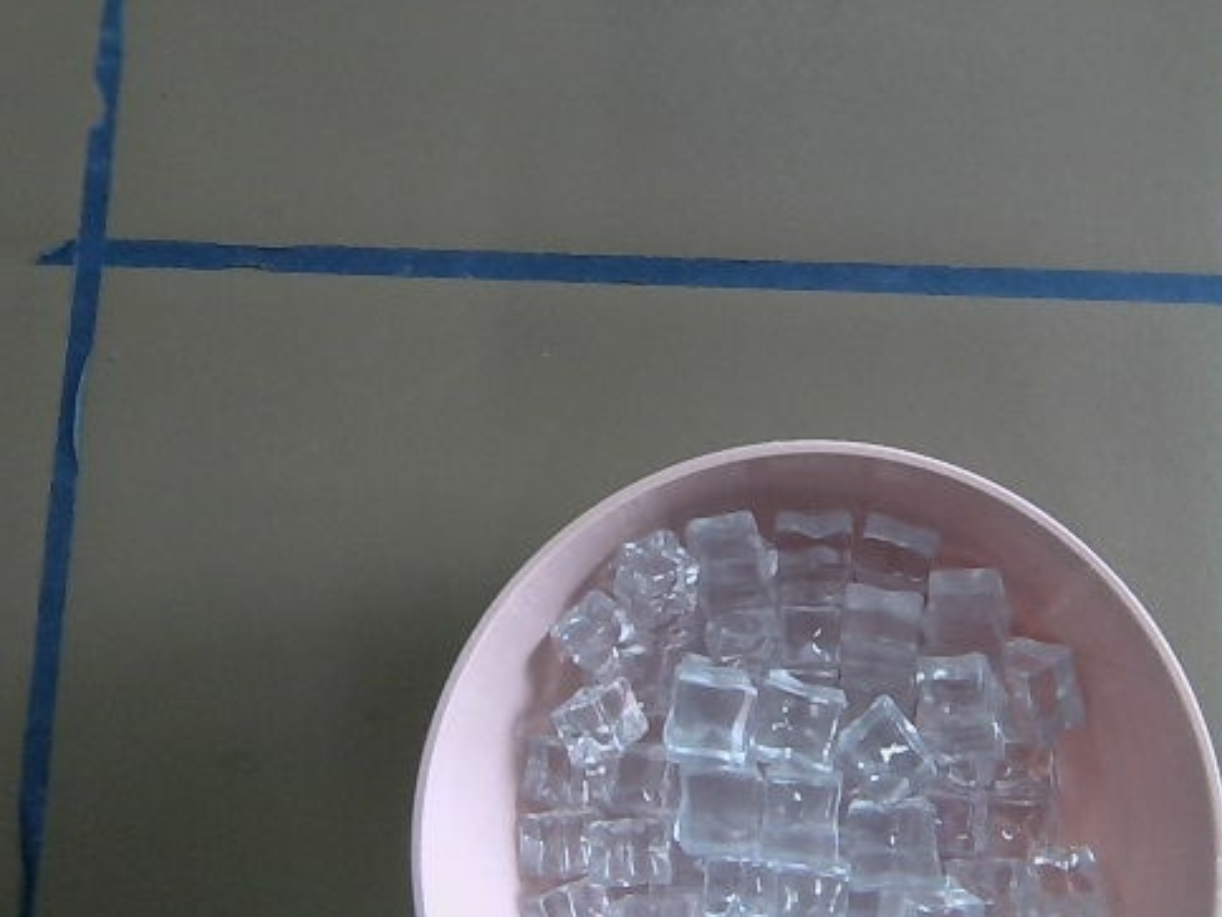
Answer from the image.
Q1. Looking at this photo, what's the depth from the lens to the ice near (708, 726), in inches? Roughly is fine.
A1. Around 13 inches.

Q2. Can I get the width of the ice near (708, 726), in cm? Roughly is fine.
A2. Just about 2 centimeters.

